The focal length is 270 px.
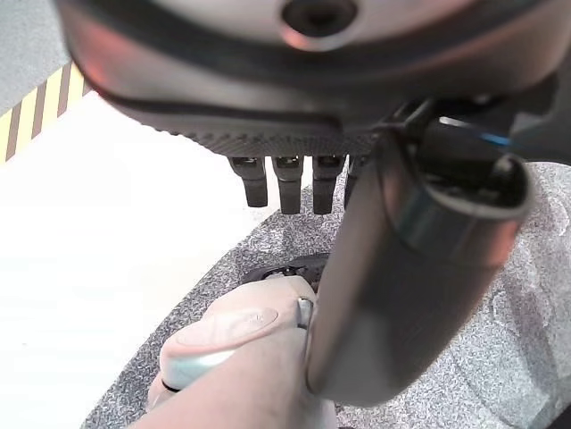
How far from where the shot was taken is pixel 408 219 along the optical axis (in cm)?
6.4

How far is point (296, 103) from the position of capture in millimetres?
56

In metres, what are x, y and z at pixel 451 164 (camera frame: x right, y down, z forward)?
(0.034, -0.014, 0.060)

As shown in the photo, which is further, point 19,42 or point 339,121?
point 19,42

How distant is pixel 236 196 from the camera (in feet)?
1.617

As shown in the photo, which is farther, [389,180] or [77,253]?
[77,253]

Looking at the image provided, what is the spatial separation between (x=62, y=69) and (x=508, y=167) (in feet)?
2.381

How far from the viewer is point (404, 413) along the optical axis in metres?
0.495

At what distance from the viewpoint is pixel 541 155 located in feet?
0.261

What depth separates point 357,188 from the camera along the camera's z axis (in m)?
0.079

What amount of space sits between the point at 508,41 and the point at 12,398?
69.5 centimetres

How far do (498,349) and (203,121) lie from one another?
26.33 inches

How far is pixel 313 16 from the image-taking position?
0.143 feet

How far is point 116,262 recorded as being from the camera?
1.535ft

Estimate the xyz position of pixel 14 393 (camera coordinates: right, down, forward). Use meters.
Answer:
(-0.459, 0.271, 0.420)

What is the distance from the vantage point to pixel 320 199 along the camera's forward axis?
0.175 metres

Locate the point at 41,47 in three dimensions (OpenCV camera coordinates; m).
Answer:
(-0.496, -0.342, 0.505)

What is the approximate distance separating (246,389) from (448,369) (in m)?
0.535

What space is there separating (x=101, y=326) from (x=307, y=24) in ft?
1.829

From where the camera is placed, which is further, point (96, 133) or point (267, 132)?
point (96, 133)
